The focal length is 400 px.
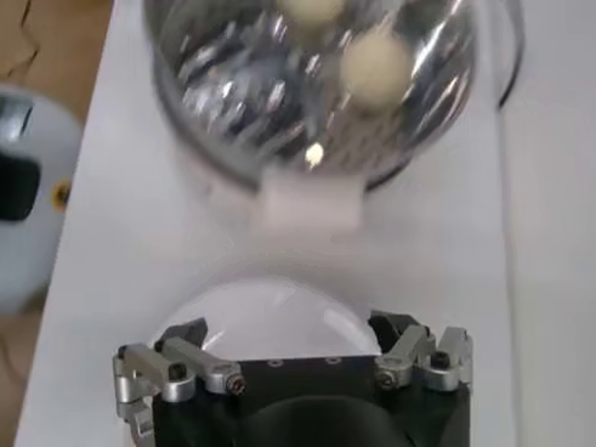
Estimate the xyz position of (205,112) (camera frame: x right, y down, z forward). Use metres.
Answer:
(-0.089, -0.107, 0.381)

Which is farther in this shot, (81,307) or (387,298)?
(387,298)

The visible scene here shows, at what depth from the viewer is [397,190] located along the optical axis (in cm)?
58.2

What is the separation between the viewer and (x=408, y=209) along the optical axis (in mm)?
578

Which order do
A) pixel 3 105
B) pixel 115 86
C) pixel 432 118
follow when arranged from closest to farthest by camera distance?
pixel 432 118
pixel 115 86
pixel 3 105

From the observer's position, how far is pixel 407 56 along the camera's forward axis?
1.292 ft

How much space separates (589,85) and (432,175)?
0.229 meters

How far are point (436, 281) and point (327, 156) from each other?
10.59 inches

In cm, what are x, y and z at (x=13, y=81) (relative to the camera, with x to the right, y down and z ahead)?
(-90.7, -45.2, 121.2)

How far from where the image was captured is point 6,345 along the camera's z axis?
1011 millimetres

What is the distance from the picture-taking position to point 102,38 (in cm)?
132.6

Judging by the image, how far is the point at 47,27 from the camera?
4.230ft

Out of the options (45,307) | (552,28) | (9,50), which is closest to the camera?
(45,307)

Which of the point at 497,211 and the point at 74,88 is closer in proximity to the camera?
the point at 497,211

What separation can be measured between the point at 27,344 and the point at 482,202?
1.147 meters

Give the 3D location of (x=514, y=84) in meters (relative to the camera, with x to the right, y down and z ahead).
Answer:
(0.326, -0.210, 0.630)

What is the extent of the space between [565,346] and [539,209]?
7.15 inches

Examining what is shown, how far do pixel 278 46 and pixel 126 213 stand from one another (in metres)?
0.263

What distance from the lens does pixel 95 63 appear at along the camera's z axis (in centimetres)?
129.5

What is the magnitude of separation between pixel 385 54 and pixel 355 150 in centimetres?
9.5

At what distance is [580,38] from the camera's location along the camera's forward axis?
0.578 metres

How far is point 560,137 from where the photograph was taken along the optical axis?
56.7 cm

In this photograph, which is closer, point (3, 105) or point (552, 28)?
point (552, 28)
